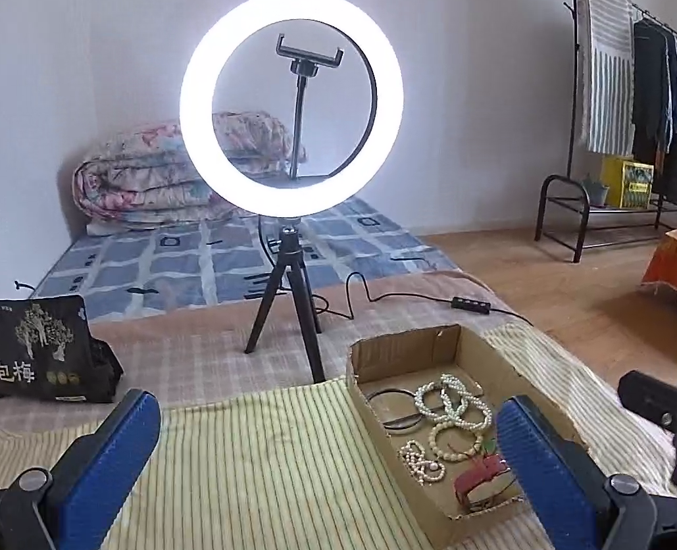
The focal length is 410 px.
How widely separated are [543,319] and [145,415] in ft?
4.641

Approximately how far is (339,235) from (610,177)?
1754 millimetres

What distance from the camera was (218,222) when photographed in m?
1.209

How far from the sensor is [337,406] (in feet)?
1.514

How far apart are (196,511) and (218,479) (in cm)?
4.4

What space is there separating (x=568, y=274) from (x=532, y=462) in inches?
72.45

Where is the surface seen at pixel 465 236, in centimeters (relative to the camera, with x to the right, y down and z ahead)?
(66.6, -20.3, 205.4)

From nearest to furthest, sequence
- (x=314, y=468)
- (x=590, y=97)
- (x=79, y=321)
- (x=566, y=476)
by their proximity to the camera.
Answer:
(x=566, y=476)
(x=314, y=468)
(x=79, y=321)
(x=590, y=97)

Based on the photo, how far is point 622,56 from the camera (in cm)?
154.9

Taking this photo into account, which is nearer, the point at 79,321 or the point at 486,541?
the point at 486,541

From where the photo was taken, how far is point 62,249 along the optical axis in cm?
100.7

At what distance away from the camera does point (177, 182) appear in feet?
3.775

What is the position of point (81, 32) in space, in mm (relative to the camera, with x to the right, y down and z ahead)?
(-943, -910, 1083)

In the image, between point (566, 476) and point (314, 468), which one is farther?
point (314, 468)

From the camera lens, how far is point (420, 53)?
1.663m

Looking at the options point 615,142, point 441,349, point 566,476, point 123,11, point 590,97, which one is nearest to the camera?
point 566,476

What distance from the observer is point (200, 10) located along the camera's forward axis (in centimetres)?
132.6

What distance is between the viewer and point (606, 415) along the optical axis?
415mm

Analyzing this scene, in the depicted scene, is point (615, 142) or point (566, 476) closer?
point (566, 476)

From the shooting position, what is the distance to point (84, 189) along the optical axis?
3.346 ft

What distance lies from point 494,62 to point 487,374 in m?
1.878

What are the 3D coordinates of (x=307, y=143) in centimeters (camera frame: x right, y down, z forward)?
(-13.3, -57.8, 171.1)

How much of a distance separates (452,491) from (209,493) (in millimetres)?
234
